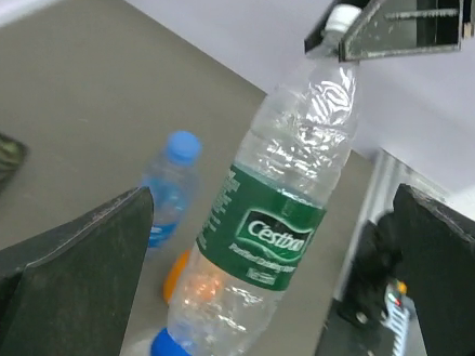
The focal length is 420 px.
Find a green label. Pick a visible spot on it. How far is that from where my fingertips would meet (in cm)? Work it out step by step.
Where the fingertips would meet: at (271, 197), depth ≈ 14.9 cm
Green label: at (256, 234), depth ≈ 23.8 cm
Ahead = object depth − fingertip depth = 23.8 − 14.9 = 8.9 cm
Right of the fingertips ≈ -0.7 cm
Down from the fingertips ≈ 3.2 cm
Straight-line distance = √(ahead² + right² + down²) = √(8.9² + (-0.7)² + 3.2²) = 9.5 cm
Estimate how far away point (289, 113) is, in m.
0.25
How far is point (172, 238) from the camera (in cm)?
60.1
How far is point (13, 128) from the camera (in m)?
0.60
